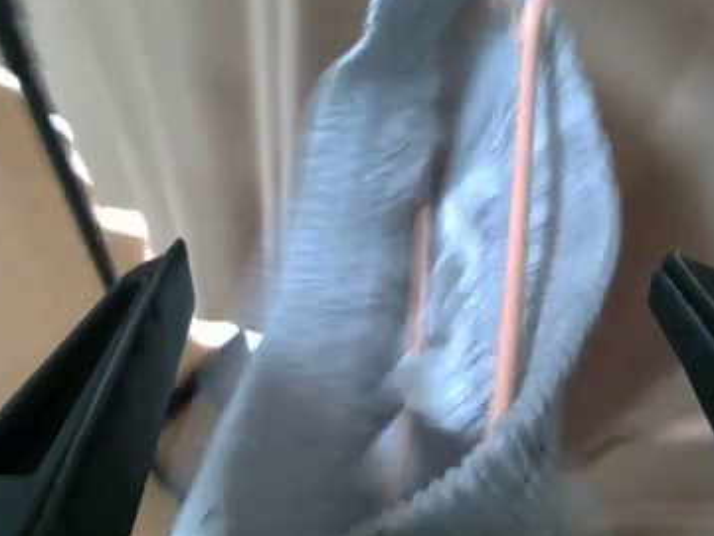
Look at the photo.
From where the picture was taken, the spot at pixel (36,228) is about 134.3 cm away.
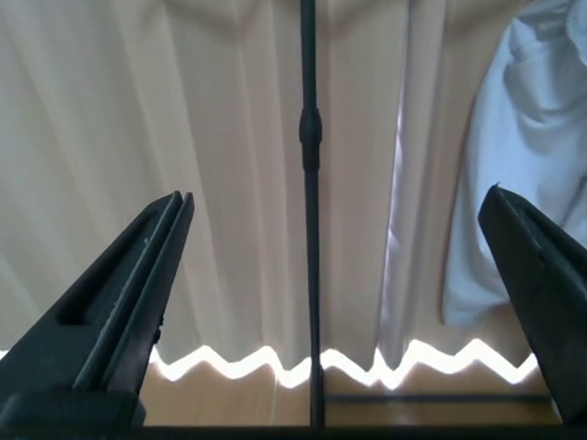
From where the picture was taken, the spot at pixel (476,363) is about 114.2 cm away.
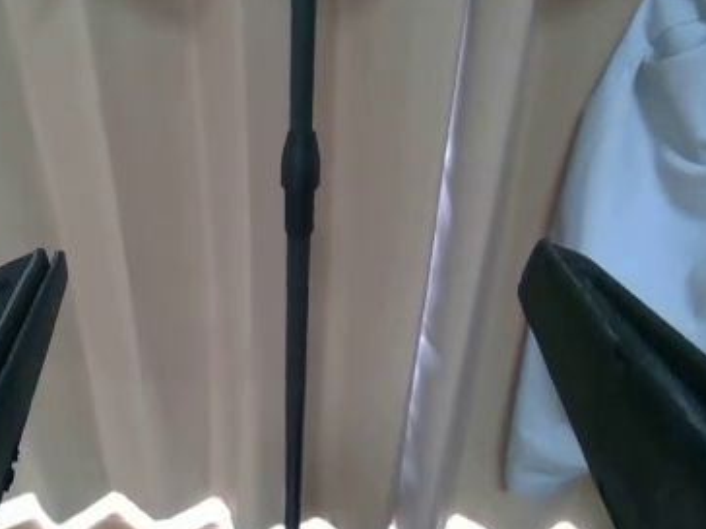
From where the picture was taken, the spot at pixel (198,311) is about 85.7 cm away.
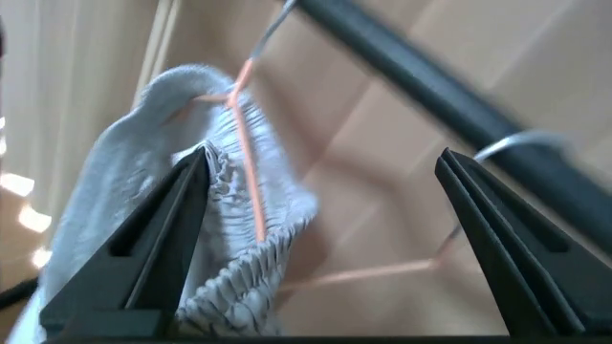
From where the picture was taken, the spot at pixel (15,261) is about 91.4 cm away.
